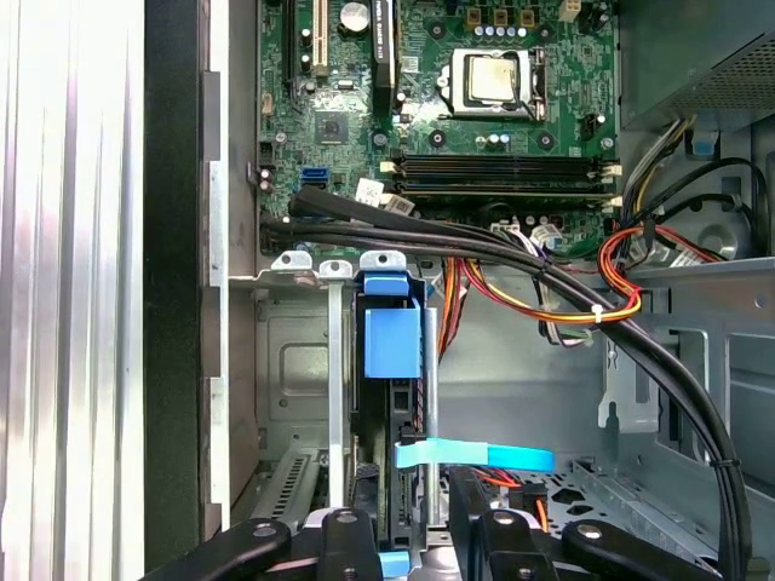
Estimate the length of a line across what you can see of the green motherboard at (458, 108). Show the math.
Physical size ≈ 24.6 cm
Edges: (258, 108), (614, 108)
Size in pixels = 614 − 258 = 356 px
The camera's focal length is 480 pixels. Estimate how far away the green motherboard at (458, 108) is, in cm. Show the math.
Distance = focal length × physical size ÷ size in pixels = 480 × 24.6 ÷ 356 = 33.2 cm
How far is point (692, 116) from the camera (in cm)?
31.7
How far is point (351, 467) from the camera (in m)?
0.185
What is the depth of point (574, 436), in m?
0.345
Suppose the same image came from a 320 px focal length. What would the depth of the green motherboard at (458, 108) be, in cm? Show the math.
Distance = focal length × physical size ÷ size in pixels = 320 × 24.6 ÷ 356 = 22.1 cm
